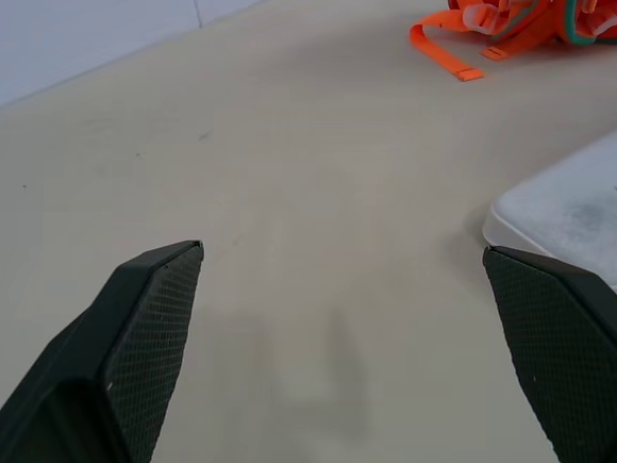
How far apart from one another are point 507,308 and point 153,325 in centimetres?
7.4

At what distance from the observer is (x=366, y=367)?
19.2 cm

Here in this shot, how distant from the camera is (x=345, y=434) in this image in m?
0.172

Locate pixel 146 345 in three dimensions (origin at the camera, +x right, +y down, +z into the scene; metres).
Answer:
(-0.027, 0.019, 0.070)

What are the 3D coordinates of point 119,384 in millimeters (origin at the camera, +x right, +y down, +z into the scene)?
(-28, 22, 61)

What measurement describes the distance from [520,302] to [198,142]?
1.006ft

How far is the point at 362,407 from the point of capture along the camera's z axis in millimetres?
179

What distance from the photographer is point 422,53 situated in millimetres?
415

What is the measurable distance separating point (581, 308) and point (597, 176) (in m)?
0.211

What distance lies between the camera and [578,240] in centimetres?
20.4

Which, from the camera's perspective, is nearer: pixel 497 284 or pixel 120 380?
pixel 120 380

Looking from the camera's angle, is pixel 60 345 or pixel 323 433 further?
pixel 323 433

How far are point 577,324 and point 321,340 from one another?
0.478 feet

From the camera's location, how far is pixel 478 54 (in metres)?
0.402

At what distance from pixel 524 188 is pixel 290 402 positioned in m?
0.171

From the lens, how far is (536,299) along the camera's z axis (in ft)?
0.263

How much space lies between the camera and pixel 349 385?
0.187m

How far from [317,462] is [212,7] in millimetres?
566

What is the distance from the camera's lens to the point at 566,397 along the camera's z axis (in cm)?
7.0

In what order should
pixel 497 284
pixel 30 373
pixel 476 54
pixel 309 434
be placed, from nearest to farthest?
1. pixel 30 373
2. pixel 497 284
3. pixel 309 434
4. pixel 476 54

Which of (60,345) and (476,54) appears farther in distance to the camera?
(476,54)

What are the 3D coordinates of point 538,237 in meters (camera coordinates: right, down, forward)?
(0.117, 0.003, 0.209)

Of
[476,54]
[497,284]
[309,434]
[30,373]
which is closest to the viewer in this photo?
[30,373]
